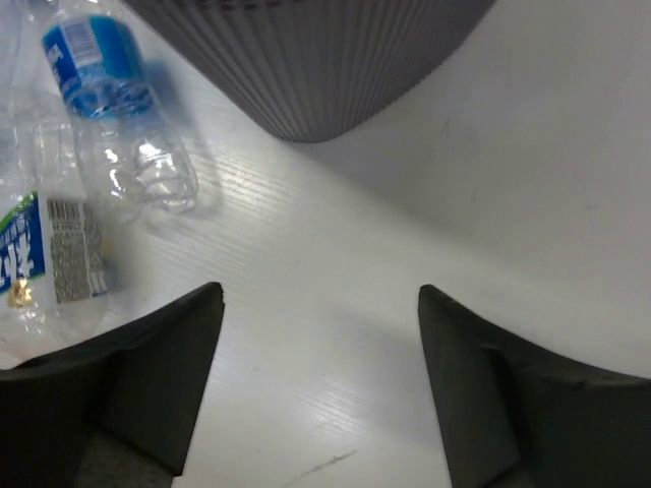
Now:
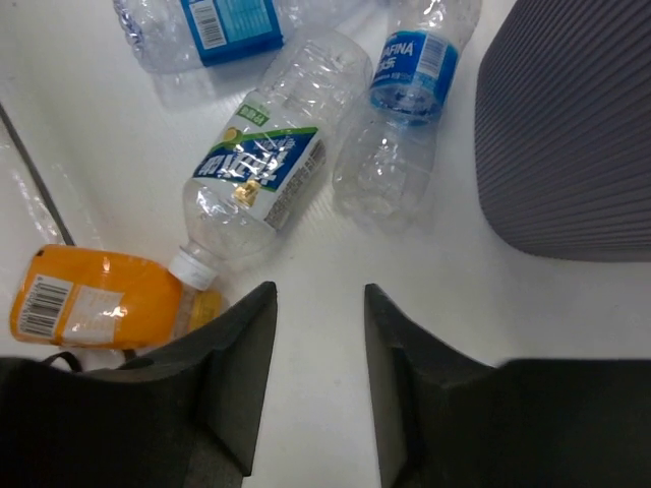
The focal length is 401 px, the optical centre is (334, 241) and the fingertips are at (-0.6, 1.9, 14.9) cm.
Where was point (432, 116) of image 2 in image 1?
[139, 95]
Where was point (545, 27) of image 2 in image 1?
out of view
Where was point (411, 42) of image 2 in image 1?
[55, 43]
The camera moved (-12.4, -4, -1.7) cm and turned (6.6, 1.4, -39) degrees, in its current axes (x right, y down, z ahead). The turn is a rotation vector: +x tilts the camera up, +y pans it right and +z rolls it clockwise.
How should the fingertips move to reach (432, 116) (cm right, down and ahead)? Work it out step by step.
Match in image 1: (139, 95)
Lens distortion: small
With the camera's turn undone = (139, 95) rotated by (-6.6, -1.4, 39) degrees = (253, 53)
Disparity in x = 253 − 432 = -179 px
Pixels from centre = 253 − 334 = -81 px
Depth = (focal length × move right − pixels from centre × move ahead) ÷ disparity = (401 × (-12.4) − (-81) × (-1.7)) ÷ (-179) = (-4972.4 − 137.7) ÷ (-179) = -5110.1 ÷ (-179) = 28.5 cm
Right of the camera = (x − centre x) × depth ÷ focal length = (432 − 334) × 28.5 ÷ 401 = 7.0 cm
Down from the camera = (y − centre y) × depth ÷ focal length = (116 − 241) × 28.5 ÷ 401 = -8.9 cm
Offset = (right, down, depth) − fingertips = (7.0, -8.9, 28.5) − (-0.6, 1.9, 14.9) = (7.6, -10.8, 13.6) cm
Between the fingers? no
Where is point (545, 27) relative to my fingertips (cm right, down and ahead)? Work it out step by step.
Match in image 1: out of view, so can't triangulate
Estimated depth ≈ 21.7 cm
Right of the camera ≈ 11.6 cm
Down from the camera ≈ -11.7 cm
Offset = (right, down, depth) − fingertips = (11.6, -11.7, 21.7) − (-0.6, 1.9, 14.9) = (12.2, -13.6, 6.8) cm
Between the fingers? no
